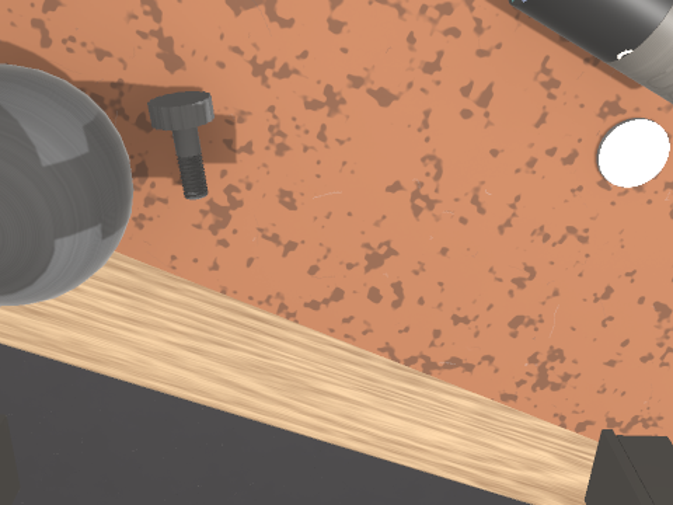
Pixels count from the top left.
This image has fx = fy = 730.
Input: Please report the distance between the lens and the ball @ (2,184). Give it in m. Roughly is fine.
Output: 0.17 metres
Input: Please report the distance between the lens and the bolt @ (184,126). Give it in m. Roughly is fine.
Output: 0.21 metres
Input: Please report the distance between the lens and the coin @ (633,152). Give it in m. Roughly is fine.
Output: 0.24 metres
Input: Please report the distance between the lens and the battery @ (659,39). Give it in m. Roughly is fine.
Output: 0.20 metres
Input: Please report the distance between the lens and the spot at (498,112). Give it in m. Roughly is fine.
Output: 0.24 metres
